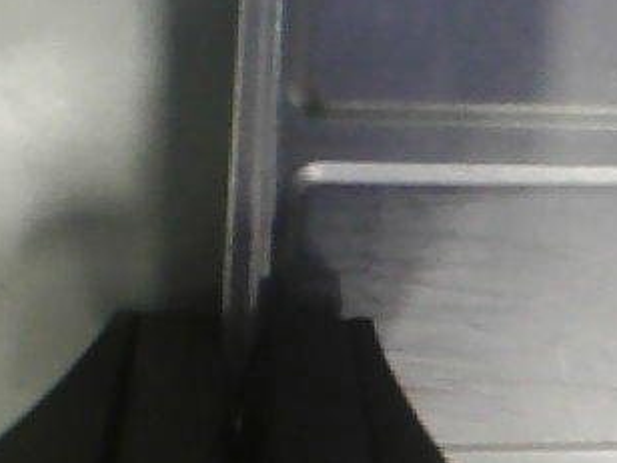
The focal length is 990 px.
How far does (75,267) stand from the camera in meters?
0.130

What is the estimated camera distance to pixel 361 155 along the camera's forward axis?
0.129m

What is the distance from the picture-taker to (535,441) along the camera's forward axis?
0.479 ft

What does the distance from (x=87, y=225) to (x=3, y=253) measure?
1.2 centimetres

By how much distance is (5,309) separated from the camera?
13.1cm

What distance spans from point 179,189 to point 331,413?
45mm

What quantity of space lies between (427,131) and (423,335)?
29 millimetres

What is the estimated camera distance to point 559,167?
13.5 centimetres

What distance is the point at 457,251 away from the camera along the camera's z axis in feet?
0.446

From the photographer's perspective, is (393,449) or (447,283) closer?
(393,449)

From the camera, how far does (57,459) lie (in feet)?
0.262

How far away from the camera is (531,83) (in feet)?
0.427

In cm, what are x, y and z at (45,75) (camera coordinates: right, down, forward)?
(-3.4, -2.0, 12.3)

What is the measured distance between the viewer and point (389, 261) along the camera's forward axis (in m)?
0.135

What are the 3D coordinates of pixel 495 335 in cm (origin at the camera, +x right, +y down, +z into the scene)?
(2.6, 1.4, 14.1)

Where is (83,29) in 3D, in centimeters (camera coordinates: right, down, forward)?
(-2.9, -2.6, 12.3)

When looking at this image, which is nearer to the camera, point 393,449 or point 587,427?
point 393,449

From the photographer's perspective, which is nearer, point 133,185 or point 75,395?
point 75,395

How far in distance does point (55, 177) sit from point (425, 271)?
0.168 feet
